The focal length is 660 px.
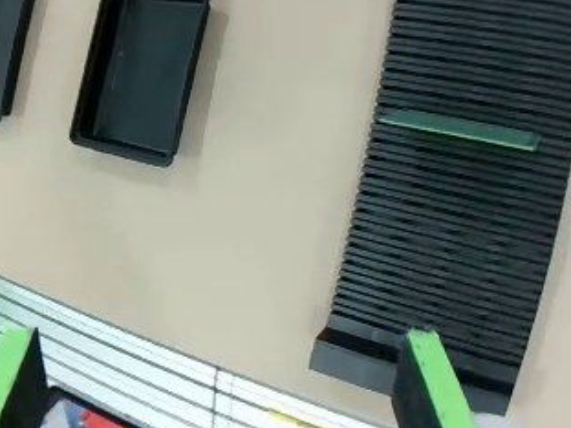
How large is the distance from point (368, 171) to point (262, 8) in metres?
0.20

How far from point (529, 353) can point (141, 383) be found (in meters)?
0.53

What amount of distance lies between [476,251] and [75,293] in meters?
0.45

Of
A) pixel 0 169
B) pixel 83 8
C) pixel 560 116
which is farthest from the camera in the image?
pixel 0 169

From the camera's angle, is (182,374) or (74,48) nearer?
(74,48)

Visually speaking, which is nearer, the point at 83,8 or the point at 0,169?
the point at 83,8

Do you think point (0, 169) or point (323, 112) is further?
point (0, 169)

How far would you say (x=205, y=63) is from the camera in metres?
0.66

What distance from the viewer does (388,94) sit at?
569mm

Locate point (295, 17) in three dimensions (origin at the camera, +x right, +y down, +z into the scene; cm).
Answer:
(1.2, -19.2, 62.2)

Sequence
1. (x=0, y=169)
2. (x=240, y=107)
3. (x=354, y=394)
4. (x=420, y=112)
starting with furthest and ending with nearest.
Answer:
(x=0, y=169), (x=240, y=107), (x=354, y=394), (x=420, y=112)

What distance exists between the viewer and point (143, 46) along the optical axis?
2.267 feet

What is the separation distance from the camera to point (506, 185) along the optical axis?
1.748 feet

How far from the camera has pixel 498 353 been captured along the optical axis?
0.53 meters

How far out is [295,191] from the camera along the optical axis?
62.6 centimetres

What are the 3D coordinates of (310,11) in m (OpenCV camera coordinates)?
(0.026, -0.196, 0.617)

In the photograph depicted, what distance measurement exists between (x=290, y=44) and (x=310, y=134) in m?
0.09

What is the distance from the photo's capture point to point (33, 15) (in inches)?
29.78

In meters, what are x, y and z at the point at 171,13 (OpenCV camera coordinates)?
(-0.122, -0.217, 0.677)

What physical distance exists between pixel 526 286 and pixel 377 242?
0.14 m

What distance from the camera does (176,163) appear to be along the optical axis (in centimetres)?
67.7

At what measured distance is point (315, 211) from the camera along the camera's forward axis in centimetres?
61.8

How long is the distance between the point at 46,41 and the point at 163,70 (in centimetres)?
18.4
